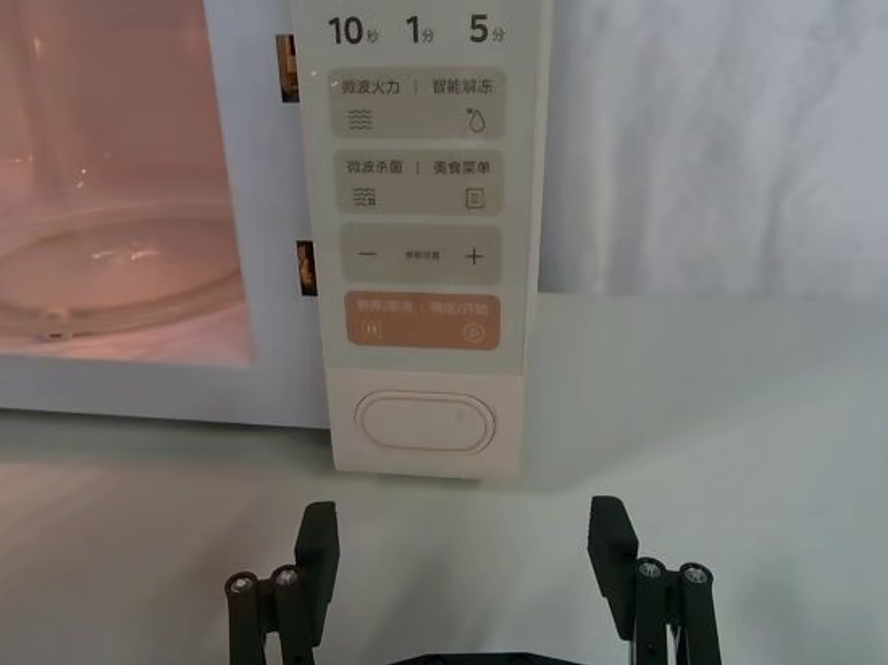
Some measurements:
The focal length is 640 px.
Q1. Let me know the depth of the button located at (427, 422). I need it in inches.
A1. ~10.2 inches

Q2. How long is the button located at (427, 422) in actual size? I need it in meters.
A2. ~0.056 meters

